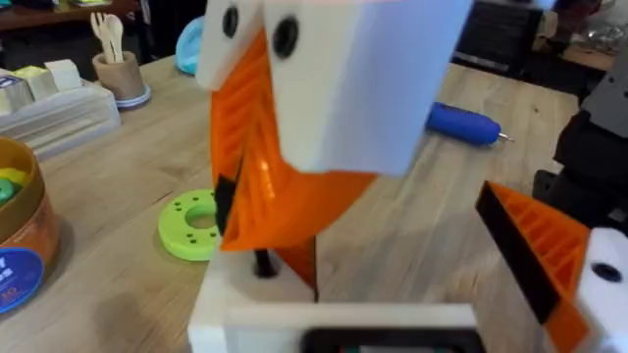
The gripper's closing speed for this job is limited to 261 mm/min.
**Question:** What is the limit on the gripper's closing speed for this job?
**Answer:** 261 mm/min.

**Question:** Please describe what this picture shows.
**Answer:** The picture shows orange and white gripper fingers above a light wooden table that holds a lime-green disc, a blue tool with a thin metal tip, a tub at the left edge, and a small holder of wooden utensils.

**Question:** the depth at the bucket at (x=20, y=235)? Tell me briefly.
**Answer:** The bucket at (x=20, y=235) sits about 260 mm away.

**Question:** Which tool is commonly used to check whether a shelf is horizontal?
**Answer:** A spirit level.

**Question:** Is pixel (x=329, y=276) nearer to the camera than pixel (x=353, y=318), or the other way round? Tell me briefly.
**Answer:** Pixel (x=353, y=318) is nearer the lens.

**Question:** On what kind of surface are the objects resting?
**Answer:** A light wooden tabletop.

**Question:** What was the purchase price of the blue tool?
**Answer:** The price cannot be determined from the photo.

